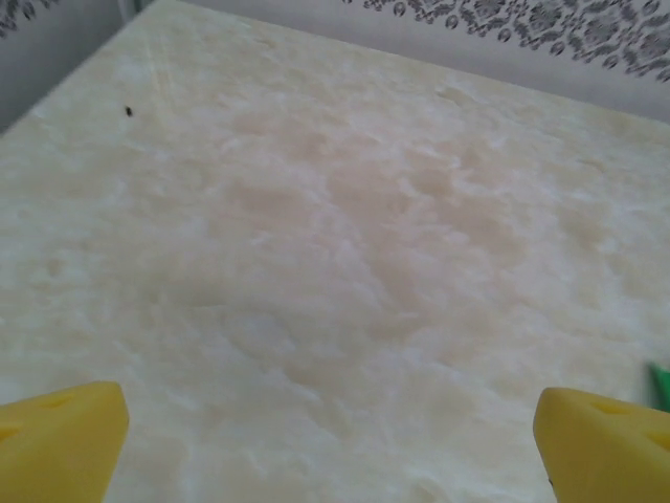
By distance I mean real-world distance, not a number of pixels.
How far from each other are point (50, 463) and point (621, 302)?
364 mm

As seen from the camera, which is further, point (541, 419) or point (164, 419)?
point (164, 419)

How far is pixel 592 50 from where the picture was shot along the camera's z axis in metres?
0.452

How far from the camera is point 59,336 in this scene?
0.244m

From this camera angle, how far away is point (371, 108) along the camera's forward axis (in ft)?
1.357

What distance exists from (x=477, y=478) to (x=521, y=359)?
84 millimetres

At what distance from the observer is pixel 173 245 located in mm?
290

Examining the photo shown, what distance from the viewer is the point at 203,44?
44.3 centimetres

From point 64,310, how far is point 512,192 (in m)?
0.360

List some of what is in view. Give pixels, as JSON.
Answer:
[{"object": "paper plane", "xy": [660, 383]}]

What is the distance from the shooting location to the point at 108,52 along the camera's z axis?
41.3cm

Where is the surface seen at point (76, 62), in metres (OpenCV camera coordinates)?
(-0.267, -0.205, 0.433)

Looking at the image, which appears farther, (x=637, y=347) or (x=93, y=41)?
(x=93, y=41)

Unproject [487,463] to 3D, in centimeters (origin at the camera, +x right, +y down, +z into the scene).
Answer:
(9.1, 11.9, 23.3)

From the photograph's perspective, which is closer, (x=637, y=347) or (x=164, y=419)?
(x=164, y=419)

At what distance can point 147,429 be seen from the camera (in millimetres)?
221

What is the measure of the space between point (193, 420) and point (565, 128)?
45.3cm

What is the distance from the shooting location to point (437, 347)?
271 mm
